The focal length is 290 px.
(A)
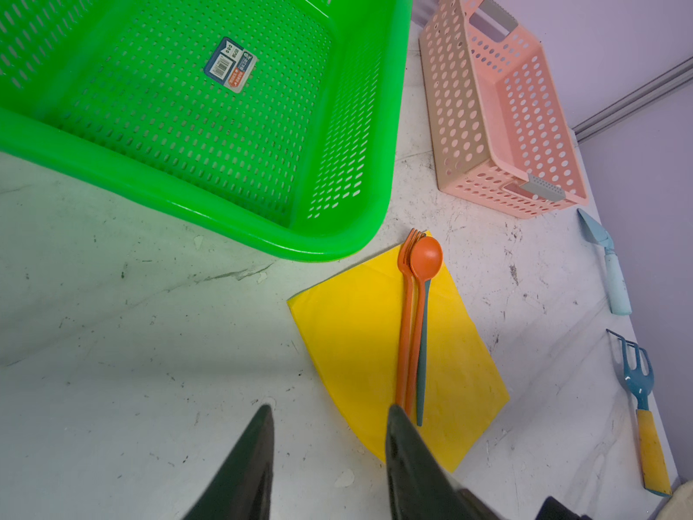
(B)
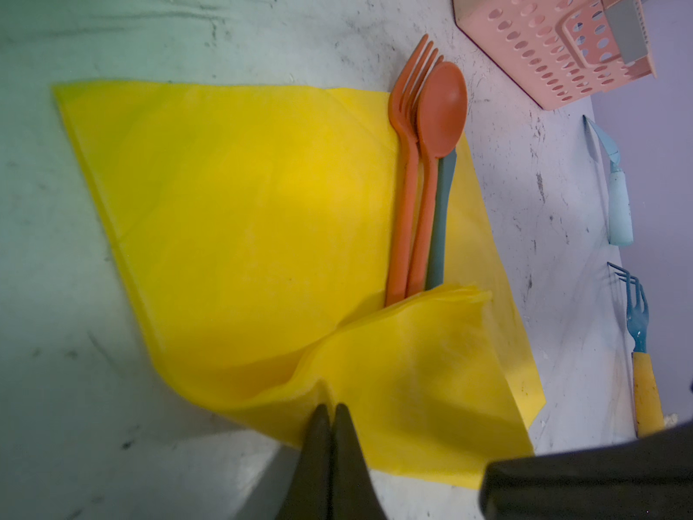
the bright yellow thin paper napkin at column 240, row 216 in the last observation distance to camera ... 8.7 centimetres
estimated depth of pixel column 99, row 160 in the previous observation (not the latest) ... 12.1 centimetres
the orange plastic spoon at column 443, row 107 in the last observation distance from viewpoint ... 15.3 centimetres
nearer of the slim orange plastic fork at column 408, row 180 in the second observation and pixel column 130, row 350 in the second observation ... pixel column 130, row 350 in the second observation
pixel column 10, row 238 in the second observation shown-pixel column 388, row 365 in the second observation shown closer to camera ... pixel column 10, row 238 in the second observation shown
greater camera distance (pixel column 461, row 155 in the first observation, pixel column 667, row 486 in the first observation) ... pixel column 667, row 486 in the first observation
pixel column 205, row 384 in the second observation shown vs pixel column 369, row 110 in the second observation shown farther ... pixel column 369, row 110 in the second observation shown
